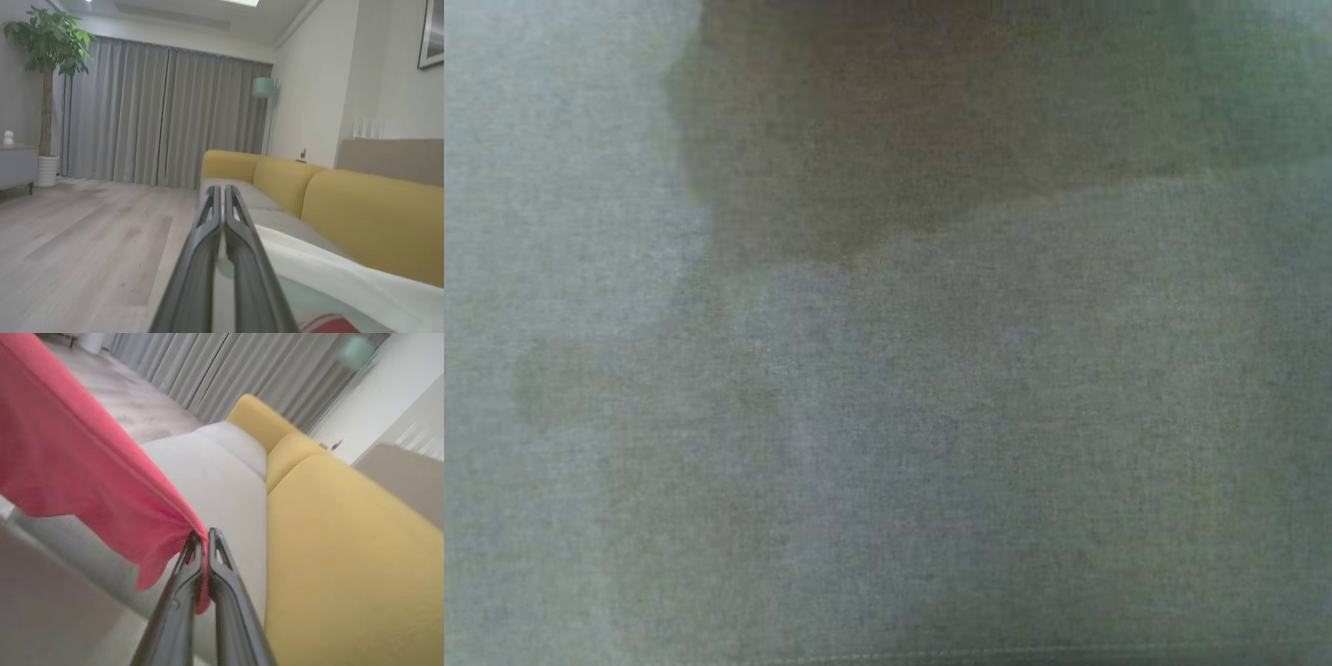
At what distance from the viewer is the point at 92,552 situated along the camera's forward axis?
292mm

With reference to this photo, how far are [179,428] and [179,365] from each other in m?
1.359

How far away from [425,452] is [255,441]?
4.217 feet

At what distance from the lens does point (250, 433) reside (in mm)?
2555

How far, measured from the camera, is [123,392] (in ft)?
7.305

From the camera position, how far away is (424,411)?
131.9cm

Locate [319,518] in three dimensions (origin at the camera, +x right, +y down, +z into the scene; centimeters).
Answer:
(27.8, 5.5, 67.4)

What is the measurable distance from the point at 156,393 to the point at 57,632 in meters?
3.273

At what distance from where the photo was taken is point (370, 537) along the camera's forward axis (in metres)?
0.466

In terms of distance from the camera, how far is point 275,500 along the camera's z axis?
116.2 cm

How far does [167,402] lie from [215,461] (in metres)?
2.353

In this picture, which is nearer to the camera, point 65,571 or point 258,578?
point 65,571

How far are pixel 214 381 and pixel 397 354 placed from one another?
199.2 centimetres

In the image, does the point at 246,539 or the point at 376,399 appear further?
the point at 376,399

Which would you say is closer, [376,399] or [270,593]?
[270,593]

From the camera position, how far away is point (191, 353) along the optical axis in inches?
123.75

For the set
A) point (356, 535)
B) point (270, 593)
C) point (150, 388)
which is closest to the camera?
point (356, 535)

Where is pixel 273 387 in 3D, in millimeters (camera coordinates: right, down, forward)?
(662, -1467, 3161)

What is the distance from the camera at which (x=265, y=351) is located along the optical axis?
3.028 metres

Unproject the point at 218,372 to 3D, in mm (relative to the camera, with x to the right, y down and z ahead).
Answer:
(-60, -1694, 3185)

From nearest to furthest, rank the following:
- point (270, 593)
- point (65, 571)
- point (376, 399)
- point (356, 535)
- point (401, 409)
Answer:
point (65, 571), point (356, 535), point (270, 593), point (401, 409), point (376, 399)

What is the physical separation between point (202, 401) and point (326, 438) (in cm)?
180.6

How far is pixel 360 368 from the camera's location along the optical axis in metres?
2.554
